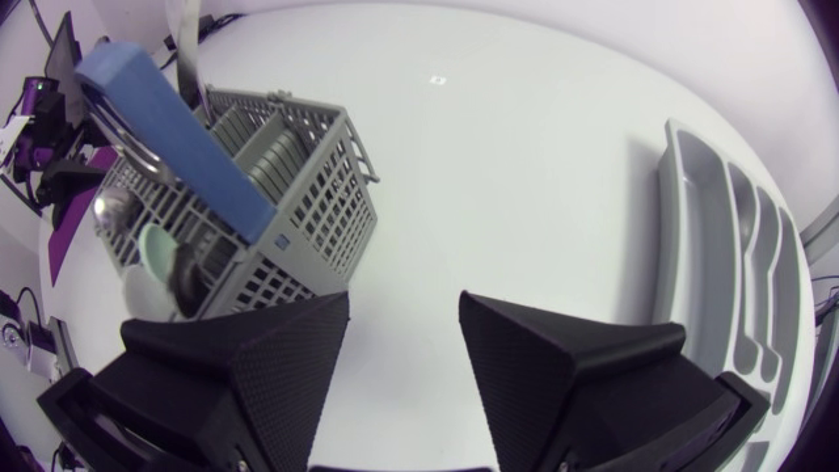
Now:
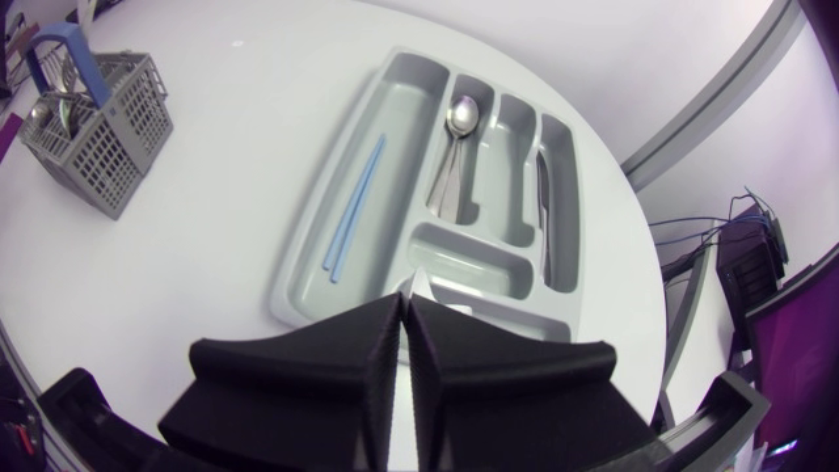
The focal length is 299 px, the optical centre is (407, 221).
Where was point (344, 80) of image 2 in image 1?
[610, 156]
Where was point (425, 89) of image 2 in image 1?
[691, 175]
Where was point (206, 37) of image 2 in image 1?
[380, 66]
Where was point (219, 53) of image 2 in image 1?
[414, 92]
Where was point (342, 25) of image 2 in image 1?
[563, 64]
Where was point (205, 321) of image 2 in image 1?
out of view
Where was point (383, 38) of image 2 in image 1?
[616, 88]
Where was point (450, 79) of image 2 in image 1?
[725, 171]
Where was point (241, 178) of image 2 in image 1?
hidden
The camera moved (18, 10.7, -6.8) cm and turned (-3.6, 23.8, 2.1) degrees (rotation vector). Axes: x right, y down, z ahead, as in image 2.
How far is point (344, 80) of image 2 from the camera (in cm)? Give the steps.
Same point in image 1: (610, 156)
Lens distortion: too large to triangulate
Depth by eye: about 38.2 cm
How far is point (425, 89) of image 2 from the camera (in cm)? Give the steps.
Same point in image 1: (691, 175)
Lens distortion: too large to triangulate
Depth by eye: about 38.7 cm
